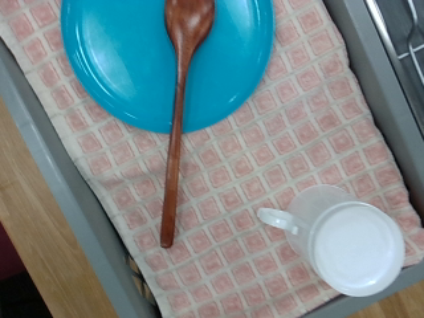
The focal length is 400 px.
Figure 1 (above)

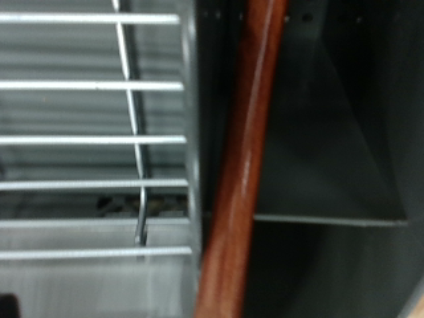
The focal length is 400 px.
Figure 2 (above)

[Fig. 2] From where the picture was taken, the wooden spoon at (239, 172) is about 8.6cm away.
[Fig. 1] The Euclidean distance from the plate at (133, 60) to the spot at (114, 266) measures 17.8cm.
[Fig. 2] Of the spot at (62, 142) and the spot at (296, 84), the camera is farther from the spot at (62, 142).
